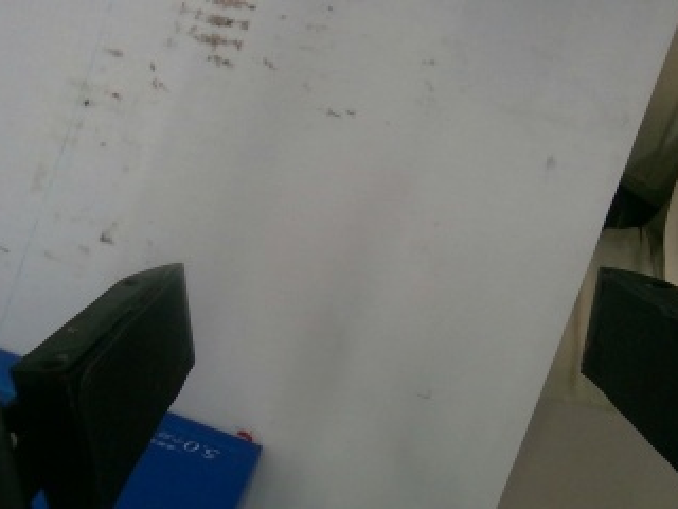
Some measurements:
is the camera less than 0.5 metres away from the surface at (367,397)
Yes.

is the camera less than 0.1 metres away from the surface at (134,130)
No.

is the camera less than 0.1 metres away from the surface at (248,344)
No.

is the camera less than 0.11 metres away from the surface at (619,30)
No.

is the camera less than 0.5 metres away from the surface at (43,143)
Yes.

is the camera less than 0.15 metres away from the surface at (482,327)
No.

